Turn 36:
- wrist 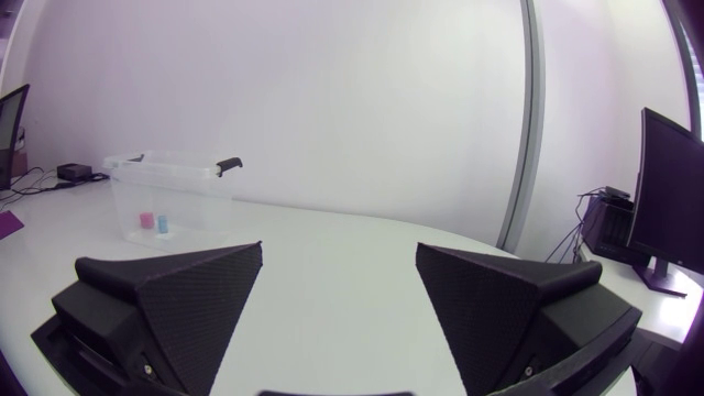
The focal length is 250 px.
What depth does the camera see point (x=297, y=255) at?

Approximately 491 millimetres.

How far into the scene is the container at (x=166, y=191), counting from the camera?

Approximately 359 millimetres.

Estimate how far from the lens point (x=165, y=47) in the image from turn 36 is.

Approximately 642 millimetres.

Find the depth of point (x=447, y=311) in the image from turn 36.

Approximately 83 millimetres.

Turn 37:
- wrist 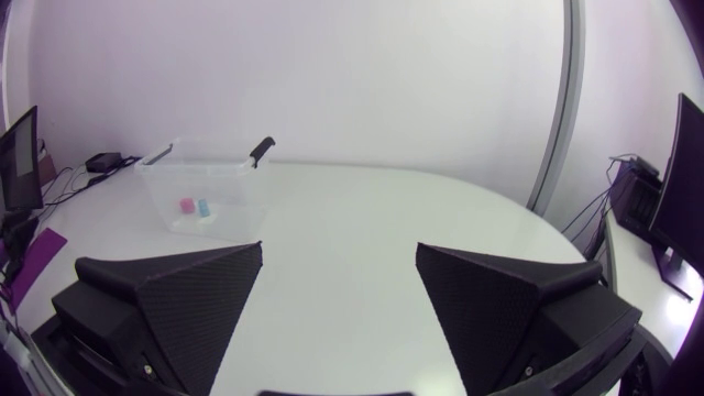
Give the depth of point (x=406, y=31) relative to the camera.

Approximately 589 millimetres.

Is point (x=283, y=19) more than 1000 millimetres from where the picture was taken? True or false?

False.

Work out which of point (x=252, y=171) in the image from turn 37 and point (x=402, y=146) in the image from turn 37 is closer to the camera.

Point (x=252, y=171) in the image from turn 37.

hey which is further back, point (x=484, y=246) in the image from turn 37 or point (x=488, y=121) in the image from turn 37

Point (x=488, y=121) in the image from turn 37.

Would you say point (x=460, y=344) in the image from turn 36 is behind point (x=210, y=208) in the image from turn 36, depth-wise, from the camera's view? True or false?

False.

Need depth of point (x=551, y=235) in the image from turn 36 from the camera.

Approximately 906 millimetres.

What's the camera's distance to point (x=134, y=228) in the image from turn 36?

Approximately 378 millimetres.

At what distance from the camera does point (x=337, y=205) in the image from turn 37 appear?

Approximately 609 millimetres.

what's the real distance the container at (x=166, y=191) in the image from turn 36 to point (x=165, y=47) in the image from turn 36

Approximately 680 millimetres.

